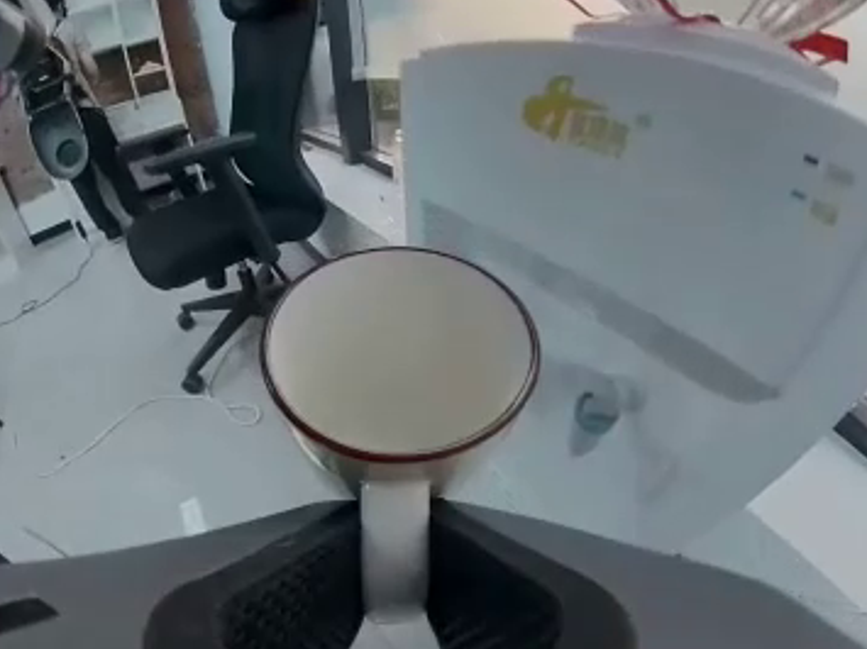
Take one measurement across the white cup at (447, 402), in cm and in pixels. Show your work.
Actual span ≈ 6.7 cm
Edge pixels: (319, 460), (537, 363)
Span in pixels = √((537 − 319)² + (460 − 363)²) = 239 px
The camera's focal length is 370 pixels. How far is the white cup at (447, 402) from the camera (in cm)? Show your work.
Depth = focal length × actual span ÷ span in pixels = 370 × 6.7 ÷ 239 = 10.4 cm
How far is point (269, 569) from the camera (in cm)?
6.2
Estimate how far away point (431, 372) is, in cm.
10.4
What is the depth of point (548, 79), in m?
0.141
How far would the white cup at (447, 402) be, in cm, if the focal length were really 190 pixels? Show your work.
Depth = focal length × actual span ÷ span in pixels = 190 × 6.7 ÷ 239 = 5.3 cm
